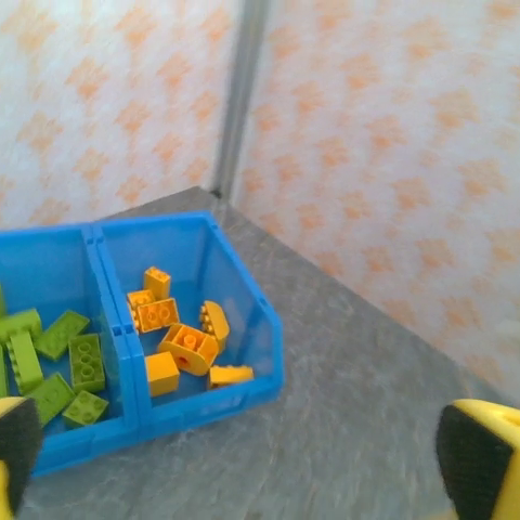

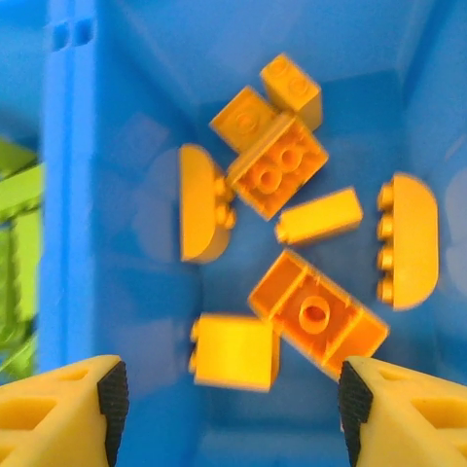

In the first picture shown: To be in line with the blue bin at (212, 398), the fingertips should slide 1.0 inches left.
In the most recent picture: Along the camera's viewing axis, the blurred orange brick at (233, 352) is 7.4 inches out.
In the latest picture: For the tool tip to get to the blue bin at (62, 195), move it 2.4 inches left, 1.0 inches up and 2.3 inches forward.
